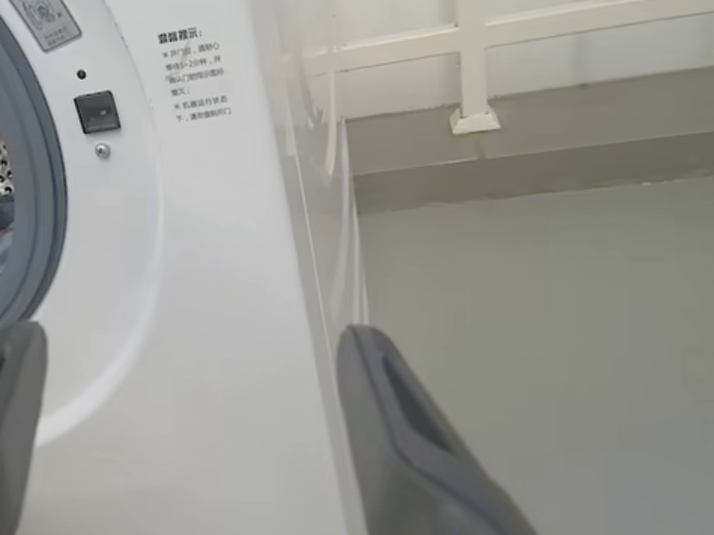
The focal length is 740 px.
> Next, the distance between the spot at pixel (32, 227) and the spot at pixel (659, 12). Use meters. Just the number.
1.12
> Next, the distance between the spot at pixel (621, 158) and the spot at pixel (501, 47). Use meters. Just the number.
0.30
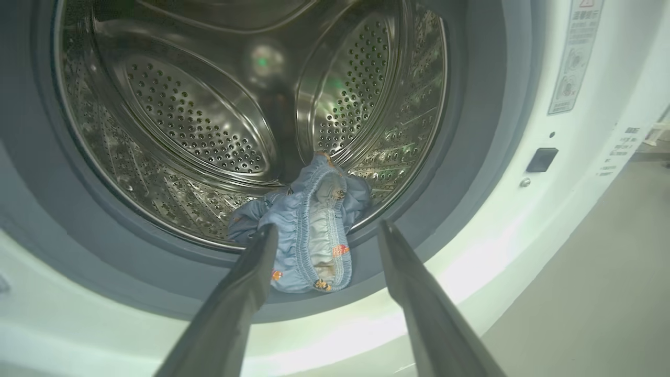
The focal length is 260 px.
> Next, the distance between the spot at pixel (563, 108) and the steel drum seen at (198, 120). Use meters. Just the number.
0.51
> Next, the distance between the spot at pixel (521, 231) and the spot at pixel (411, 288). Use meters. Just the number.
0.24
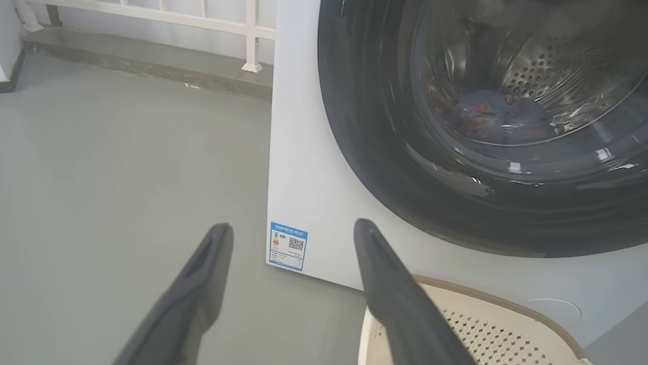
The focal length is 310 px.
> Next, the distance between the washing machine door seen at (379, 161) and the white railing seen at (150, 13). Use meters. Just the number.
1.27
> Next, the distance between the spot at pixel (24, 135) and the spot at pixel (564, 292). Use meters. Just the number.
1.38
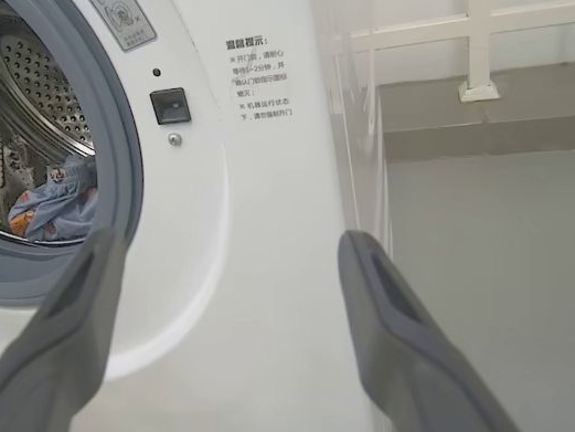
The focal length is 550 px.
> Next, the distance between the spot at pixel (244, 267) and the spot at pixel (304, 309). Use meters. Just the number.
0.05
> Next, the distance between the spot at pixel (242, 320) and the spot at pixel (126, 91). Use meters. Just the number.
0.18
